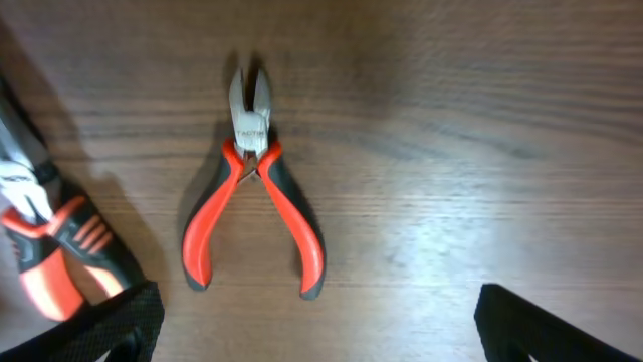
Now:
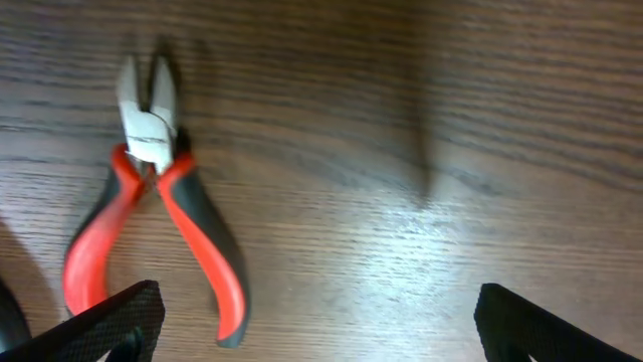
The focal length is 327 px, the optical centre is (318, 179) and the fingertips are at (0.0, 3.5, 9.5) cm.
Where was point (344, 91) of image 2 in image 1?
[399, 82]
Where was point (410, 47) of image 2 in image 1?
[450, 42]
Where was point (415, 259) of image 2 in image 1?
[461, 218]
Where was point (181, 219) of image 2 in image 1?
[275, 194]
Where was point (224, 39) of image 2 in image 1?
[304, 51]
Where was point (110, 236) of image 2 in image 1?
[218, 213]
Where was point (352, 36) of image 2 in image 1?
[403, 38]
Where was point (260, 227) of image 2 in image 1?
[332, 199]
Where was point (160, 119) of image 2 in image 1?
[260, 115]
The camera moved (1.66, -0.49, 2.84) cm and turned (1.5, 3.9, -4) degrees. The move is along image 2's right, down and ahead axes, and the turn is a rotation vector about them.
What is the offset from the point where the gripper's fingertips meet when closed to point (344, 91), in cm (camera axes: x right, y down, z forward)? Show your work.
Same point in image 1: (399, 82)
Lens distortion: small
Corrected for the turn = (399, 82) rotated by (-1.5, -3.9, 4) degrees = (381, 98)
Parallax in x = 381 - 344 = 37 px
Pixels from centre = 381 - 318 = 63 px
Depth = (focal length × move right - pixels from centre × move ahead) / parallax = (327 × 1.66 - 63 × 2.84) / 37 = (542.82 - 178.92) / 37 = 363.9 / 37 = 9.8 cm
Right of the camera = (x - centre x) × depth / focal length = (344 - 318) × 9.8 / 327 = 0.8 cm
Down from the camera = (y - centre y) × depth / focal length = (91 - 179) × 9.8 / 327 = -2.6 cm
From the fingertips = (right, down, depth) - fingertips = (0.8, -2.6, 9.8) - (0.0, 3.5, 9.5) = (0.8, -6.1, 0.3) cm
If I closed now, would that point be between the fingertips? no
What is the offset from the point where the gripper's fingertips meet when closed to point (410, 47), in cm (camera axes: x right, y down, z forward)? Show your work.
Same point in image 1: (450, 42)
Lens distortion: small
Corrected for the turn = (450, 42) rotated by (-1.5, -3.9, 4) degrees = (432, 64)
Parallax in x = 432 - 410 = 22 px
Pixels from centre = 432 - 318 = 114 px
Depth = (focal length × move right - pixels from centre × move ahead) / parallax = (327 × 1.66 - 114 × 2.84) / 22 = (542.82 - 323.76) / 22 = 219.06 / 22 = 10.0 cm
Right of the camera = (x - centre x) × depth / focal length = (410 - 318) × 10.0 / 327 = 2.8 cm
Down from the camera = (y - centre y) × depth / focal length = (47 - 179) × 10.0 / 327 = -4.0 cm
From the fingertips = (right, down, depth) - fingertips = (2.8, -4.0, 10.0) - (0.0, 3.5, 9.5) = (2.8, -7.5, 0.5) cm
If I closed now, would that point be between the fingertips? no
